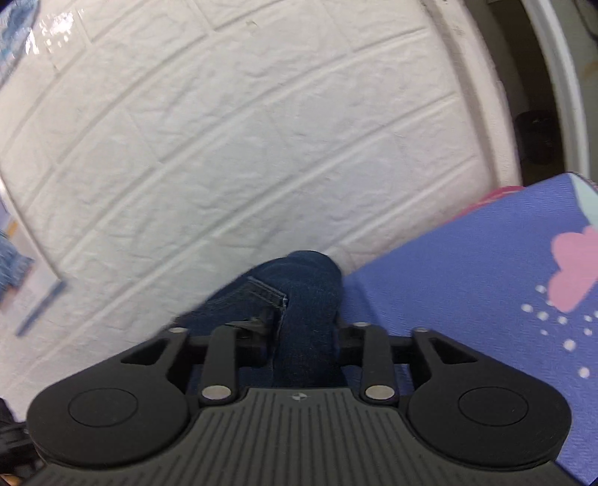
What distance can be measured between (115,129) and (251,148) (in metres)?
0.121

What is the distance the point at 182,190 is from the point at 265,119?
0.291 feet

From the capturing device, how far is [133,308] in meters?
0.247

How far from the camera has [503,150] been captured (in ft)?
0.749

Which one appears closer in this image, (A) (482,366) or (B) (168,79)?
(A) (482,366)

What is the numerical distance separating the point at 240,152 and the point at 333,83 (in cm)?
9.5

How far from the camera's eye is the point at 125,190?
0.204 m

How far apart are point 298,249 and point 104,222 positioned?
0.183m

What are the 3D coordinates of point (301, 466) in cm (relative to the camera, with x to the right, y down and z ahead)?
(0.0, 3.8, 3.7)

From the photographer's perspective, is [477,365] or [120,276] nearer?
[477,365]

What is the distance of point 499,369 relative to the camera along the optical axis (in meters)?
0.057

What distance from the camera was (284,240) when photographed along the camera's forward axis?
0.246 meters

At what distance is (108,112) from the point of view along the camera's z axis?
174mm

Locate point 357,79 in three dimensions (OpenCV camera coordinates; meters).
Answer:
(0.046, -0.138, 0.199)

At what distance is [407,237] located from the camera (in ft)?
0.867

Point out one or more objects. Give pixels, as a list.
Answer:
- pants (307,299)
- pink cloud (576,272)
- sheet (486,292)

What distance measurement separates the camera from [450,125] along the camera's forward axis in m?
0.225
